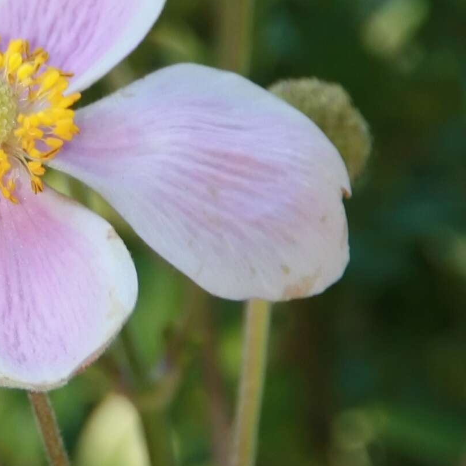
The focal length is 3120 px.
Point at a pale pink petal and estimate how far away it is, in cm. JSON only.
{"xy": [217, 182], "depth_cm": 25.3}
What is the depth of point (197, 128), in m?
0.256
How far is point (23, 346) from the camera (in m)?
0.251
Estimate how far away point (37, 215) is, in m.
0.265
